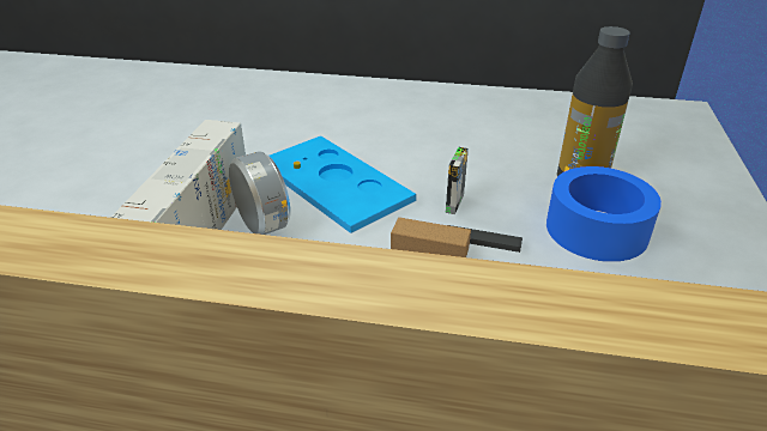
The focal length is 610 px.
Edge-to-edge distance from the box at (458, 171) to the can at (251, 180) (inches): 6.7
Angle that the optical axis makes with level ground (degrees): 36
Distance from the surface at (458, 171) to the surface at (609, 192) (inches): 6.8
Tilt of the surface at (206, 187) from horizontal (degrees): 90
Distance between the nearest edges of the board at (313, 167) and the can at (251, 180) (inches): 1.7
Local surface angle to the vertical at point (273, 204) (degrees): 14
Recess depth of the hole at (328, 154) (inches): 0.2
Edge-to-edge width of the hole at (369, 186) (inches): 1.1
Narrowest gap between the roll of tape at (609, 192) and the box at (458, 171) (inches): 3.8
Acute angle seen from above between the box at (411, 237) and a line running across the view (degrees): 17
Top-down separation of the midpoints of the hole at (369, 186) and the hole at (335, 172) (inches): 2.0
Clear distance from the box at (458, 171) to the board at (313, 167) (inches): 1.5
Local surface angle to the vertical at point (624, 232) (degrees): 0
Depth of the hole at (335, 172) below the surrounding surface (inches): 0.3
